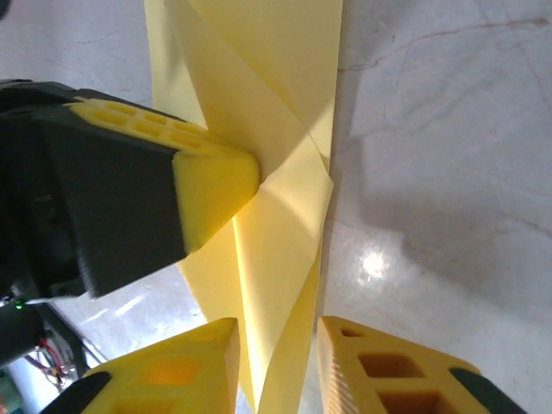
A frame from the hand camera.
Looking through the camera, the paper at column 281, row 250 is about 13.2 centimetres away.
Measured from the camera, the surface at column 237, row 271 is 15.5 centimetres away.
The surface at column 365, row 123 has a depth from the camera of 10.2 centimetres.
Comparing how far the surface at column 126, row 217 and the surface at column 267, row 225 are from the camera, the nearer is the surface at column 126, row 217.
